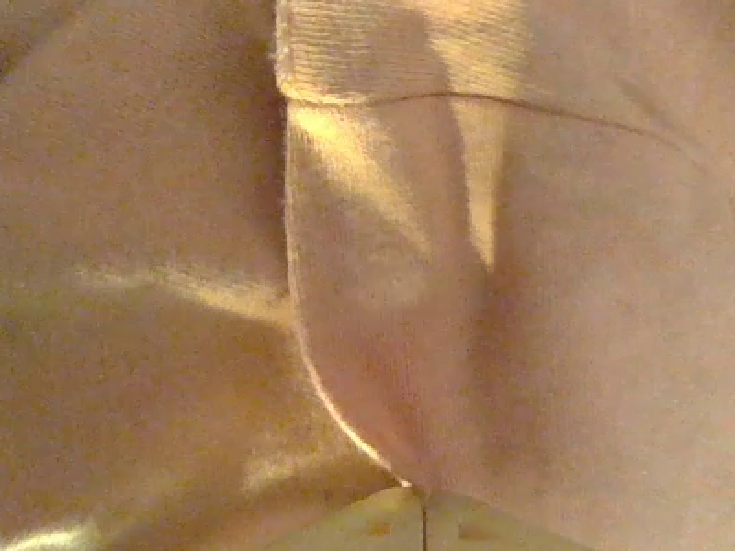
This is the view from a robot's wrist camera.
Range to the spot at pixel (72, 283)?
Answer:
8.9 cm
How much distance separates the camera from the spot at pixel (182, 474)?
Answer:
9.5 cm
How far into the scene is the spot at pixel (397, 307), counting from the camera?
Answer:
9.4 cm
how far away is the spot at pixel (8, 489) from the camera in this shot
Answer:
9.0 cm
